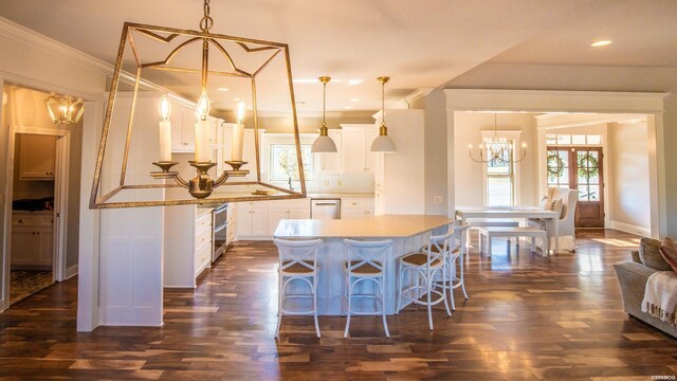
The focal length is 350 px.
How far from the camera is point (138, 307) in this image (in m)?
3.37

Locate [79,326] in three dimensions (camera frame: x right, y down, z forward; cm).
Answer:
(-236, 124, 321)

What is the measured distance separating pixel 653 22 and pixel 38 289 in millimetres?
6887

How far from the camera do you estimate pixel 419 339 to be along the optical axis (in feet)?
10.0

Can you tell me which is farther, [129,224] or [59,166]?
[59,166]

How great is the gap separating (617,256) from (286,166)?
6.23m

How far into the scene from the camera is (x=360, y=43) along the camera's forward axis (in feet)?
9.67

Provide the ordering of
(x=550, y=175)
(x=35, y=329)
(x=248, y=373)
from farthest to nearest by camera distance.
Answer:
(x=550, y=175) > (x=35, y=329) > (x=248, y=373)

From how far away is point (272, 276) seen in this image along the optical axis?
477 centimetres

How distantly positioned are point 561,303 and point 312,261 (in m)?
2.81

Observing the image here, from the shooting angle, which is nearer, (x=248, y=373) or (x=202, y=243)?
(x=248, y=373)

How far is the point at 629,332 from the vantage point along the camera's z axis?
3.16 m

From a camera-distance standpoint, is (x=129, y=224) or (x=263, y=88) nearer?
(x=129, y=224)

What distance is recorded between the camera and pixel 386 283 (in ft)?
11.9

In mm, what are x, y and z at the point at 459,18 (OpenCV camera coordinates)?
(842, -1195, 2439)

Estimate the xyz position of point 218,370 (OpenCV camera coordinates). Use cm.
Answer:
(-88, 132, 257)

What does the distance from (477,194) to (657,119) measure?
362 centimetres

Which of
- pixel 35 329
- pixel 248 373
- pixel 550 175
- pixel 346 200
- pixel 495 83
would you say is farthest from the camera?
pixel 550 175

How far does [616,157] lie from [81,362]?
1060 cm

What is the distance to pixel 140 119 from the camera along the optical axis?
11.5 ft

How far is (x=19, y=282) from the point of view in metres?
4.49

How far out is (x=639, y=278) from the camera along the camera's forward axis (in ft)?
10.8

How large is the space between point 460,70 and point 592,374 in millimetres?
2877
